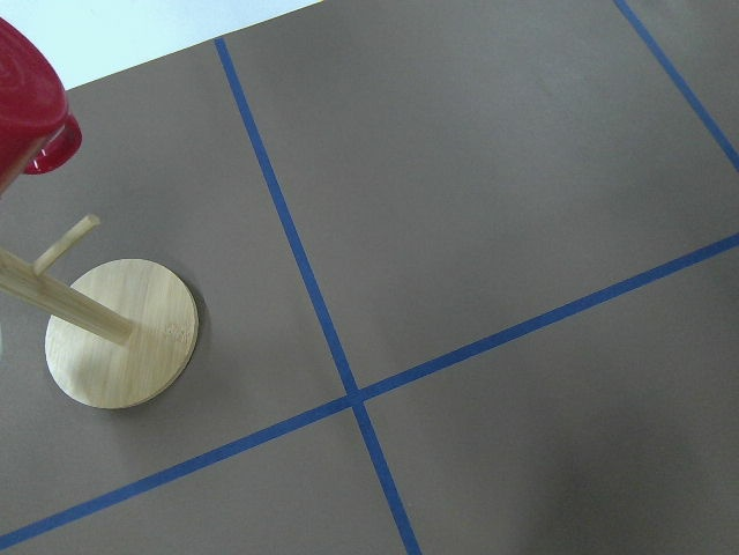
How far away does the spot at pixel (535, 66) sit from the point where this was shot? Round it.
Depth: 53 centimeters.
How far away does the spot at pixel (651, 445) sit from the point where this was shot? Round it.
Depth: 41 centimeters.
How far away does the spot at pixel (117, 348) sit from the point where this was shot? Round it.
Depth: 45 centimeters.
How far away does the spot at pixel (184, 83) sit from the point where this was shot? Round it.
Depth: 54 centimeters.
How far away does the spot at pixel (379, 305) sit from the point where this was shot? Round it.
Depth: 46 centimeters.
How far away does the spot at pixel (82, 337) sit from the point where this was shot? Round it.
Depth: 45 centimeters.
